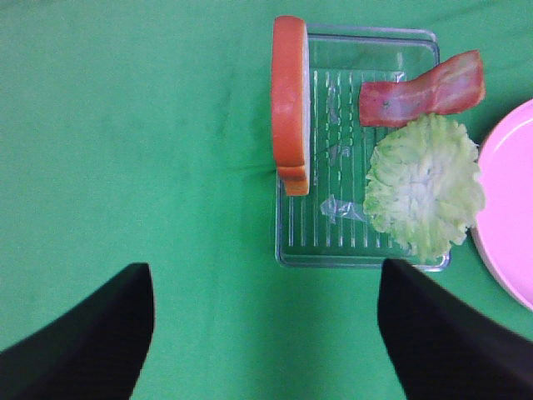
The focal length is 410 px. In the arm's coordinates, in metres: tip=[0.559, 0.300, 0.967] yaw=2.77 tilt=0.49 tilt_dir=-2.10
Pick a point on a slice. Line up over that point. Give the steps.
Slice: pixel (289, 93)
Spot straight below the gripper: (236, 250)
Gap right in the image ≈ 0.023 m
Gap up in the image ≈ 0.094 m
Image right, in the arm's axes = (cos(yaw), sin(yaw)) = (cos(2.77), sin(2.77)) = (-0.932, 0.363)
Image up, in the arm's axes = (-sin(yaw), cos(yaw)) = (-0.363, -0.932)
Move = gap right × image right + gap up × image up = 0.023 × (-0.932, 0.363) + 0.094 × (-0.363, -0.932) = (-0.056, -0.079) m
New position = tip + move = (0.559, 0.300) + (-0.056, -0.079) = (0.503, 0.221) m
Length of the move = √((-0.056)² + (-0.079)²) = 0.097 m
Lined up already (within 0.02 m)? 0.097 ≥ 0.02, so no
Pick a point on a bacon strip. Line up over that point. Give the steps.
Bacon strip: pixel (450, 87)
Spot straight below the gripper: (236, 250)
Gap right in the image ≈ 0.162 m
Gap up in the image ≈ 0.129 m
Image right, in the arm's axes = (cos(yaw), sin(yaw)) = (cos(2.77), sin(2.77)) = (-0.932, 0.363)
Image up, in the arm's axes = (-sin(yaw), cos(yaw)) = (-0.363, -0.932)
Move = gap right × image right + gap up × image up = 0.162 × (-0.932, 0.363) + 0.129 × (-0.363, -0.932) = (-0.198, -0.061) m
New position = tip + move = (0.559, 0.300) + (-0.198, -0.061) = (0.361, 0.239) m
Length of the move = √((-0.198)² + (-0.061)²) = 0.207 m
Lined up already (within 0.02 m)? 0.207 ≥ 0.02, so no
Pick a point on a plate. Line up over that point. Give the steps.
Plate: pixel (502, 233)
Spot straight below the gripper: (236, 250)
Gap right in the image ≈ 0.232 m
Gap up in the image ≈ 0.017 m
Image right, in the arm's axes = (cos(yaw), sin(yaw)) = (cos(2.77), sin(2.77)) = (-0.932, 0.363)
Image up, in the arm's axes = (-sin(yaw), cos(yaw)) = (-0.363, -0.932)
Move = gap right × image right + gap up × image up = 0.232 × (-0.932, 0.363) + 0.017 × (-0.363, -0.932) = (-0.222, 0.068) m
New position = tip + move = (0.559, 0.300) + (-0.222, 0.068) = (0.337, 0.368) m
Length of the move = √((-0.222)² + 0.068²) = 0.232 m
Lined up already (within 0.02 m)? 0.232 ≥ 0.02, so no
